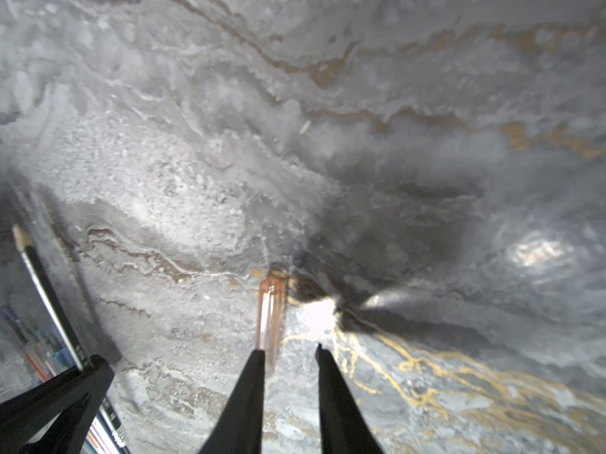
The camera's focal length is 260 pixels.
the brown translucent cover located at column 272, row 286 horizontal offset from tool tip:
left: 11mm
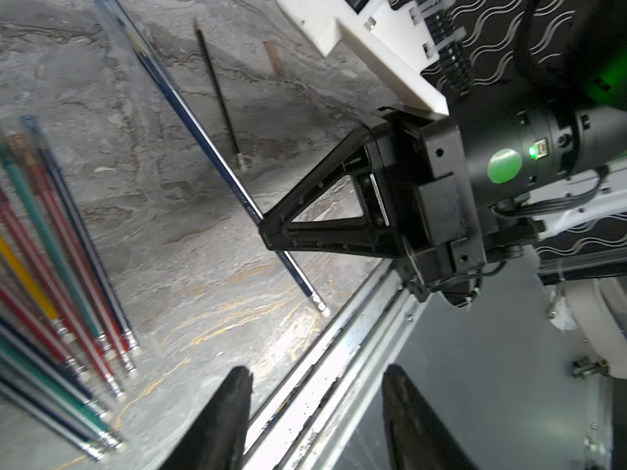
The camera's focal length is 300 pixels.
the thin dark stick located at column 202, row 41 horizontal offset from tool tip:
left: 137mm
